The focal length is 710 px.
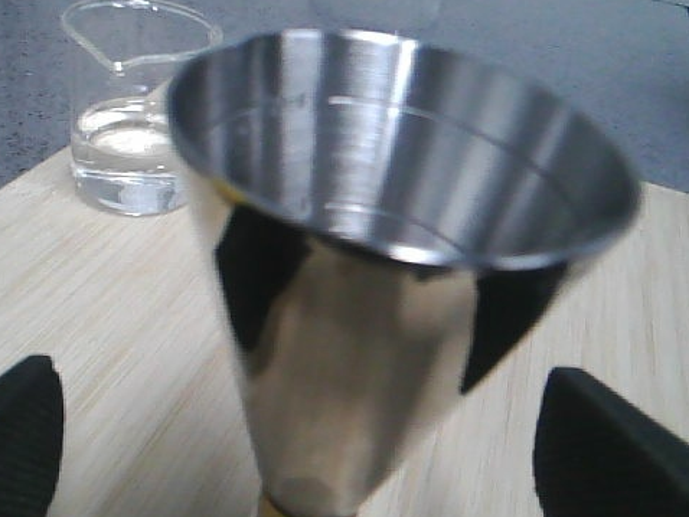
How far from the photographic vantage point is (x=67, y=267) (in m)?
0.216

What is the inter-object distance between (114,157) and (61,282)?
5.0 centimetres

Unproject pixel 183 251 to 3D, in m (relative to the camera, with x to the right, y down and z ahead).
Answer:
(-0.053, -0.002, 0.233)

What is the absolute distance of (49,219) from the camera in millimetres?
232

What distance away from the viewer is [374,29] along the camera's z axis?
49.6 centimetres

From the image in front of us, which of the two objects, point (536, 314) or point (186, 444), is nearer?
point (536, 314)

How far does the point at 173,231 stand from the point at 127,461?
9.3 cm

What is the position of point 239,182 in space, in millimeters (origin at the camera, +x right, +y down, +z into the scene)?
(-13, -9, 84)

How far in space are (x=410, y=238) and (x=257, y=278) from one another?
3.7 cm

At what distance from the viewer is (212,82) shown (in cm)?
7.7

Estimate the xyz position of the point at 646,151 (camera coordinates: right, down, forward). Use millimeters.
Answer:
(170, -61, 410)

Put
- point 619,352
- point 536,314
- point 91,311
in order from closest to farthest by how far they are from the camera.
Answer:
point 536,314, point 91,311, point 619,352

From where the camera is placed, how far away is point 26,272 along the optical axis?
0.688ft

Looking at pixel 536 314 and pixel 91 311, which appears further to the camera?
pixel 91 311

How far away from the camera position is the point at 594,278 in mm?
265

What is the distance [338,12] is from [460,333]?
0.490 meters

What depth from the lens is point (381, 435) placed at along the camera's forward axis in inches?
3.04

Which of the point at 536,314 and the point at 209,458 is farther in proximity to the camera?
the point at 209,458

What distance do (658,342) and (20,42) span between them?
0.343 metres

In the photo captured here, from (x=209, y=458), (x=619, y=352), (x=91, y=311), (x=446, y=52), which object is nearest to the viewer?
(x=446, y=52)

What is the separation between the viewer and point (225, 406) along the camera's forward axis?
0.608 ft

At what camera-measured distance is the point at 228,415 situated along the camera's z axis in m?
0.184
